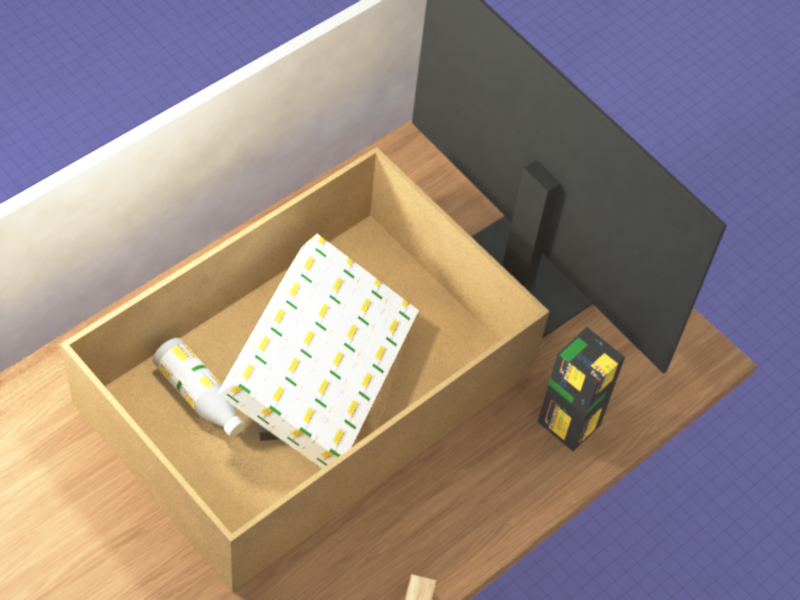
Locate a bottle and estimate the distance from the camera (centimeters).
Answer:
[196,385], 238.8 centimeters

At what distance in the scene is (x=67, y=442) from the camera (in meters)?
2.38

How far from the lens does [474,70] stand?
2.41m

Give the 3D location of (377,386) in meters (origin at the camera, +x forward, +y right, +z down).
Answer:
(2.395, -0.034, 0.131)

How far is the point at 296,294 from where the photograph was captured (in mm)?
2381

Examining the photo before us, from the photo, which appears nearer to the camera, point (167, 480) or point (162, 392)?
point (167, 480)

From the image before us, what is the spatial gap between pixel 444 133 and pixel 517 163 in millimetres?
186

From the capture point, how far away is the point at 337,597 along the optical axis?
2275mm

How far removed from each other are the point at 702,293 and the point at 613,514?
0.62 metres

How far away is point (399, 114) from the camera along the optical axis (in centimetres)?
293.9

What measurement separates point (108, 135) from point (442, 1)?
1588 millimetres

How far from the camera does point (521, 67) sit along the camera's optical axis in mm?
2297

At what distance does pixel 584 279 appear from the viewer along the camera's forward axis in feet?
8.07

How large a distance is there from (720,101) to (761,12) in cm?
34.9

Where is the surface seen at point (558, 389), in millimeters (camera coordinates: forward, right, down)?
(2353, 236, 133)

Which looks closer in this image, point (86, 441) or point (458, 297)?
point (86, 441)

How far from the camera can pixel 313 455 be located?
233.3 centimetres

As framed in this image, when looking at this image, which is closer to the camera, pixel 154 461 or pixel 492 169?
pixel 154 461
